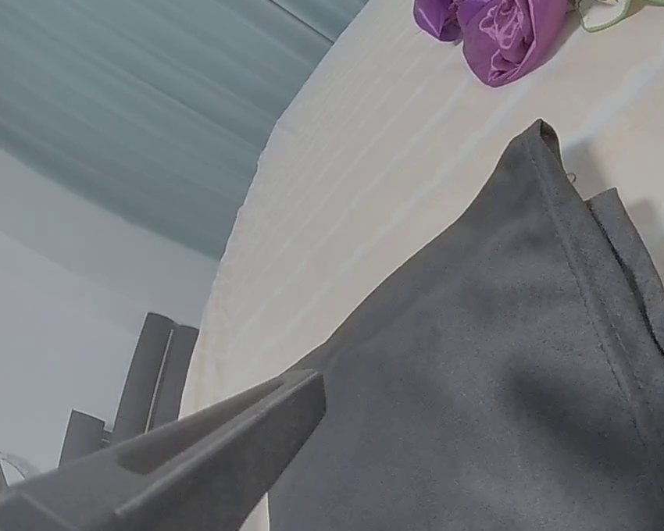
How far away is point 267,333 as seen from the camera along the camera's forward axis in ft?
1.747

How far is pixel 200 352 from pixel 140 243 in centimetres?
182.3

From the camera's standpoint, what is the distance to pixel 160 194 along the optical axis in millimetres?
2357

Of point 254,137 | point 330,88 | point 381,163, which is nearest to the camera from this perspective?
point 381,163

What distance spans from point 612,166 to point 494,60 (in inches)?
5.78

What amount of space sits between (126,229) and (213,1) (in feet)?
4.829

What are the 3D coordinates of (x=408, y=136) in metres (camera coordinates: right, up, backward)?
(0.069, 0.123, -0.376)

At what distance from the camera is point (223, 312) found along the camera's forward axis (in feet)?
2.787

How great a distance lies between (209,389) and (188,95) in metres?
1.567

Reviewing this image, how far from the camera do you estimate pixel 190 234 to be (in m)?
2.588

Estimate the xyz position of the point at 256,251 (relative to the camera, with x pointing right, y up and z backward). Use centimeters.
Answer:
(-13.9, 2.4, -78.6)

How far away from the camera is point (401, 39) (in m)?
0.552

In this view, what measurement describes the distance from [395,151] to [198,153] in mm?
1940

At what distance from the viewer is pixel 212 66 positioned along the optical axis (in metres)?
1.739

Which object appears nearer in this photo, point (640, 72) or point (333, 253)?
point (640, 72)

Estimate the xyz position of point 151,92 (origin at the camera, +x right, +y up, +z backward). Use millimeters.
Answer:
(-900, 751, -1868)

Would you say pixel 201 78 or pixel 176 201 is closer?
pixel 201 78

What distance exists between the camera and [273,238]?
2.303 feet

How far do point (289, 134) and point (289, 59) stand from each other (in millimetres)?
776

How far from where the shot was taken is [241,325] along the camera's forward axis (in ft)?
2.195

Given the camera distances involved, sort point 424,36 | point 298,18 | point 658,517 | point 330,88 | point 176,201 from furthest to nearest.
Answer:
point 176,201, point 298,18, point 330,88, point 424,36, point 658,517

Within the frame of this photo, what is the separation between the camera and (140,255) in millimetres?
2478

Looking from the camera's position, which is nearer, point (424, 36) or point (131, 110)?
point (424, 36)
